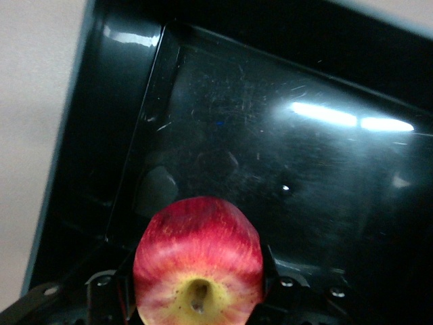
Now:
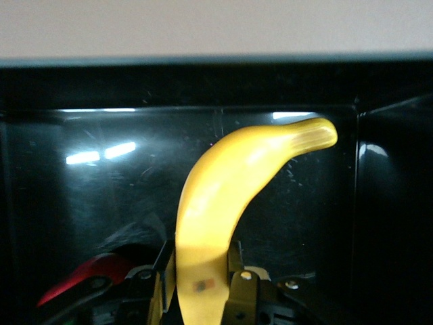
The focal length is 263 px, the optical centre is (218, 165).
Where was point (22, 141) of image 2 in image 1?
[176, 54]
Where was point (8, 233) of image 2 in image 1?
[131, 134]
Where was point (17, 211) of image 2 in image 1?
[145, 117]
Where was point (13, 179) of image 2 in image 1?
[154, 86]
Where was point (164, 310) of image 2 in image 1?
on the gripper
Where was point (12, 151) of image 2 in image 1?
[163, 59]
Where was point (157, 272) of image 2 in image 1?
on the gripper
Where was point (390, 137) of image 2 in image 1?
out of view
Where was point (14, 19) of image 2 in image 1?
out of view
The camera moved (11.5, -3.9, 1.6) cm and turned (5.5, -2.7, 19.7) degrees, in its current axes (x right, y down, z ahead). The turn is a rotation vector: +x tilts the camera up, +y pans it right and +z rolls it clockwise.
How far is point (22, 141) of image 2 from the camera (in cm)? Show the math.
Match in image 1: (176, 54)
Lens distortion: small
Without the rotation = (176, 54) rotated by (-5.5, 2.7, -19.7) degrees = (160, 101)
Disparity in x = 160 - 22 = 138 px
Pixels from centre = 160 - 218 = -58 px
Depth = (focal length · move right - pixels from centre · move ahead) / disparity = (263 · 11.5 - (-58) · 1.6) / 138 = (3024.5 - (-92.8)) / 138 = 3117.3 / 138 = 22.6 cm
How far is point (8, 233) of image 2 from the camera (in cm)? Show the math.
Match in image 1: (131, 134)
Lens distortion: small
Without the rotation = (131, 134) rotated by (-5.5, 2.7, -19.7) degrees = (143, 188)
Disparity in x = 143 - 8 = 135 px
Pixels from centre = 143 - 218 = -75 px
Depth = (focal length · move right - pixels from centre · move ahead) / disparity = (263 · 11.5 - (-75) · 1.6) / 135 = (3024.5 - (-120)) / 135 = 3144.5 / 135 = 23.3 cm
